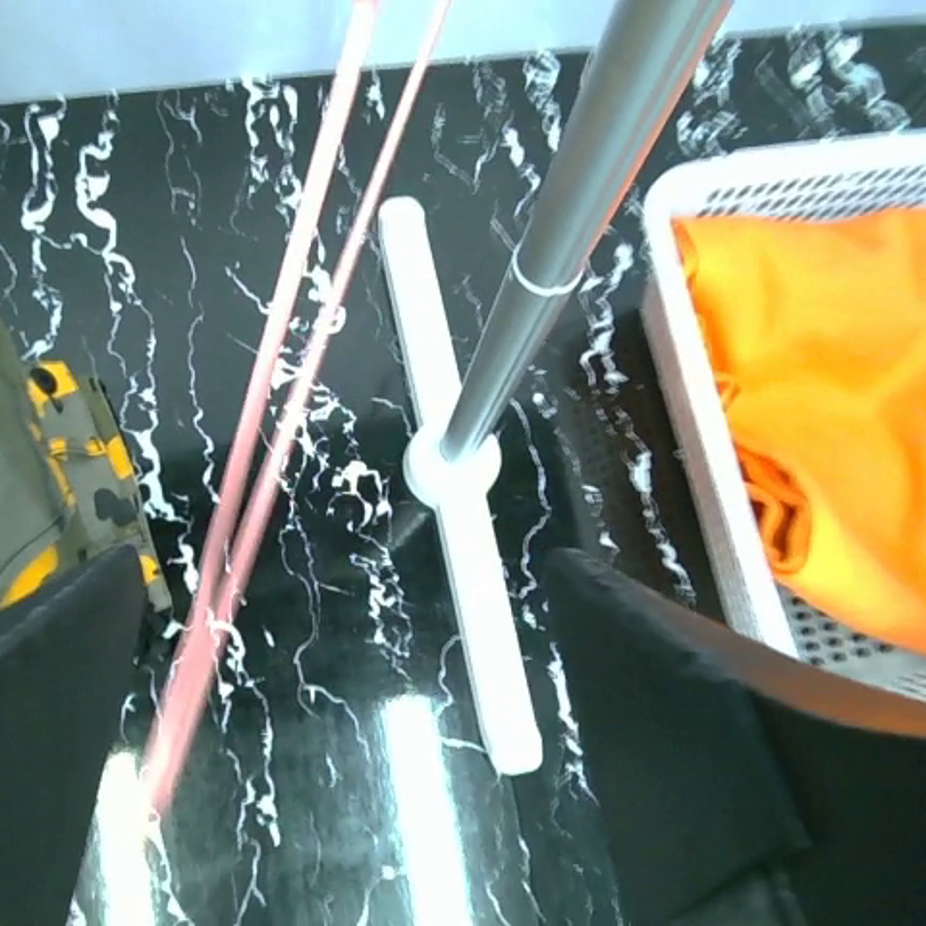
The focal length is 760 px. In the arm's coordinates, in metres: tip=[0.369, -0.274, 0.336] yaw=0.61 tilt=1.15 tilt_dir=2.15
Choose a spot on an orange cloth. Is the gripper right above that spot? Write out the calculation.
Orange cloth: at (840, 323)
Spot straight below the gripper: (313, 652)
Error right in the picture ≈ 0.305 m
Error up in the picture ≈ 0.190 m
Picture right, in the arm's axes = (cos(yaw), sin(yaw)) = (cos(0.61), sin(0.61)) = (0.820, 0.573)
Picture up, in the arm's axes = (-sin(yaw), cos(yaw)) = (-0.573, 0.820)
Move = error right × picture right + error up × picture up = 0.305 × (0.820, 0.573) + 0.190 × (-0.573, 0.820) = (0.141, 0.331) m
New position = tip + move = (0.369, -0.274) + (0.141, 0.331) = (0.510, 0.057) m
Distance to move = √(0.141² + 0.331²) = 0.360 m
Lined up (within 0.02 m)? 0.360 ≥ 0.02, so no
